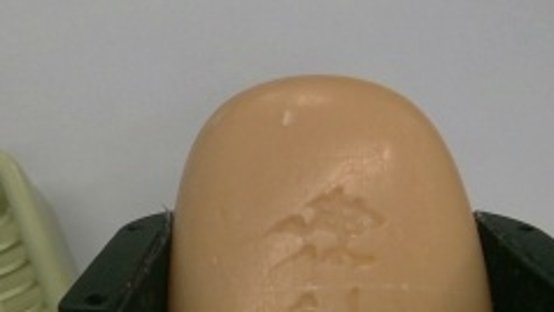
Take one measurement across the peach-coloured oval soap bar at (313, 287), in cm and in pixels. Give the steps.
Physical size ~ 5.2 cm
Edge pixels: (171, 287), (485, 287)
Apparent size = 485 - 171 = 314 px
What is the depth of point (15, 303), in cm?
17.5
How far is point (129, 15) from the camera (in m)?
0.271
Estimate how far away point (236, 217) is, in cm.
8.2
